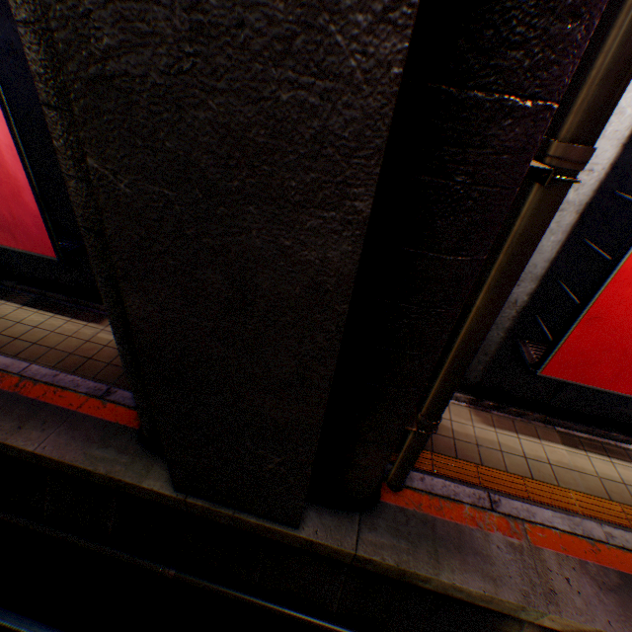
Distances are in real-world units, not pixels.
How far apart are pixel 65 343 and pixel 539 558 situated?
290 inches

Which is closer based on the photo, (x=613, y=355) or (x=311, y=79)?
(x=311, y=79)

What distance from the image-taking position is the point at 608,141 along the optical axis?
127 inches

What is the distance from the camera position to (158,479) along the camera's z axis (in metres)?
3.78

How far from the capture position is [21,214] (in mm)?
4582

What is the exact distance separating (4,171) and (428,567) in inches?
282

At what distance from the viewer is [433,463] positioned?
438 cm

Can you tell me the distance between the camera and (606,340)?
3.69 m

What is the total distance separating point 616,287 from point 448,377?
2.21 m

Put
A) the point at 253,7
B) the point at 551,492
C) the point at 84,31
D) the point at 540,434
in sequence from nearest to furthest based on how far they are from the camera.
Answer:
1. the point at 253,7
2. the point at 84,31
3. the point at 551,492
4. the point at 540,434

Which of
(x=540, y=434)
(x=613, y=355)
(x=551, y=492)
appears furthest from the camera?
(x=540, y=434)

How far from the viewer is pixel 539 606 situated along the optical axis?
3248 millimetres

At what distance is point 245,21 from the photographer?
121cm

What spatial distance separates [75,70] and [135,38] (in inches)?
14.4

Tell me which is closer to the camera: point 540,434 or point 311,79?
point 311,79

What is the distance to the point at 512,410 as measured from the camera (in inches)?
206

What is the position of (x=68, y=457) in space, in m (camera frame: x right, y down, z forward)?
(-3.01, 1.73, 3.85)

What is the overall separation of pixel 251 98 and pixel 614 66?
182 cm

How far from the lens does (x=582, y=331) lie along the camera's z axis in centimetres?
370

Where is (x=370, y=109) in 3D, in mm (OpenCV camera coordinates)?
(220, -831, 1270)

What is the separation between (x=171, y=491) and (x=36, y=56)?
401 centimetres

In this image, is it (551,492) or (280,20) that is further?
(551,492)

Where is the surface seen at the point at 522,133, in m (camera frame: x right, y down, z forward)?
(1.02, -0.90, 1.55)
